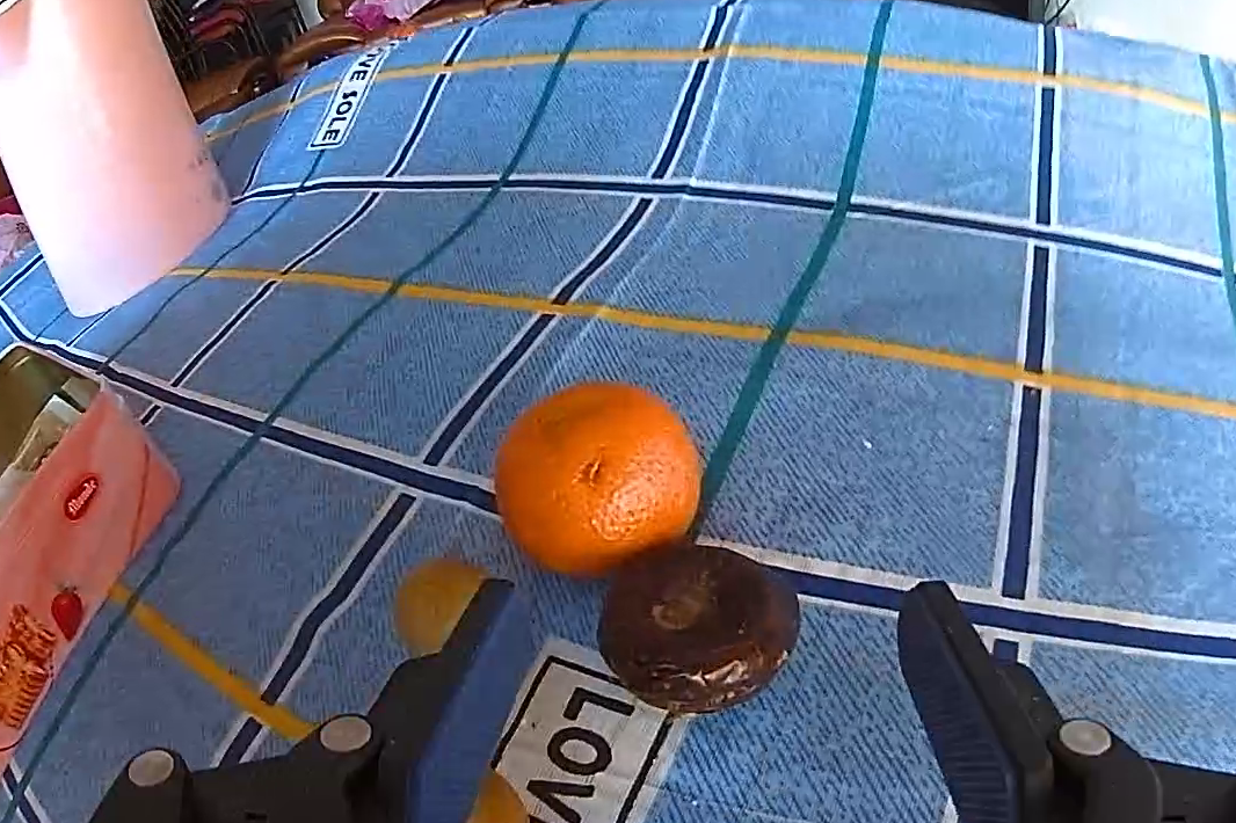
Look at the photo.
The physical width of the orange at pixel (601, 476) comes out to 4.6 cm.
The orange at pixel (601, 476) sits 14.3 cm from the camera.
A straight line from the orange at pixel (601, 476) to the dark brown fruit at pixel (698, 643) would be 3.9 cm long.
